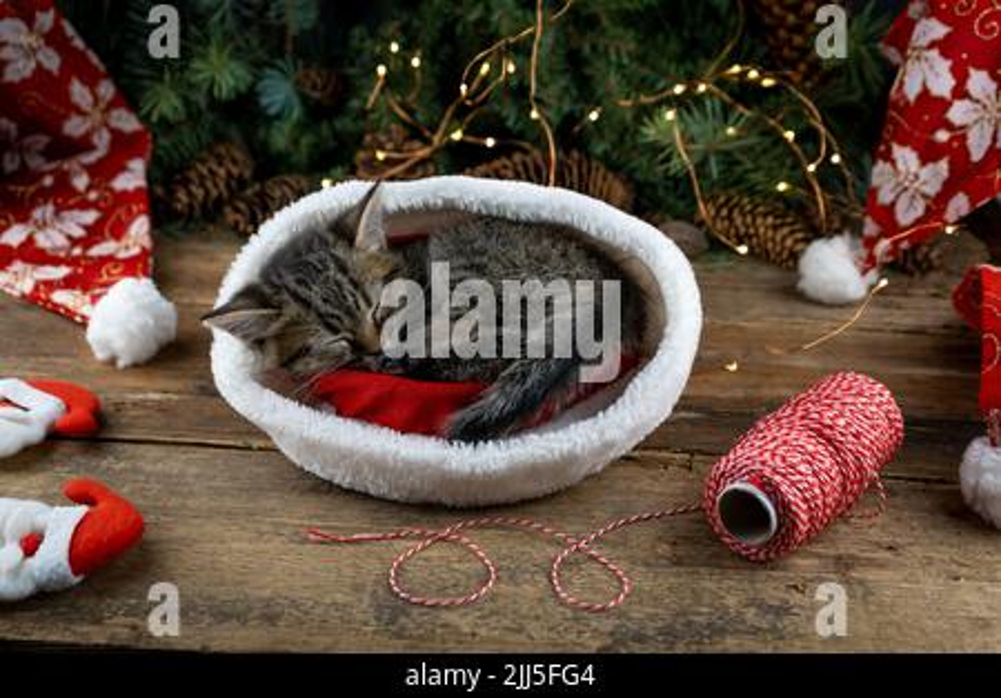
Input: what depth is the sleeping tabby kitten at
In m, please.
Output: 0.828 meters
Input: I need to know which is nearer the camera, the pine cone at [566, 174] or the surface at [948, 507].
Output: the surface at [948, 507]
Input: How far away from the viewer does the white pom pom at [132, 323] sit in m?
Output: 0.915 meters
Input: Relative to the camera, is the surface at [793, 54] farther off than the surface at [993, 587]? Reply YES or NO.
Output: YES
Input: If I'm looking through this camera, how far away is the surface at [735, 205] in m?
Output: 1.054 meters
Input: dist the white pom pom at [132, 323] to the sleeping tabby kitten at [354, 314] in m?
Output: 0.152 meters
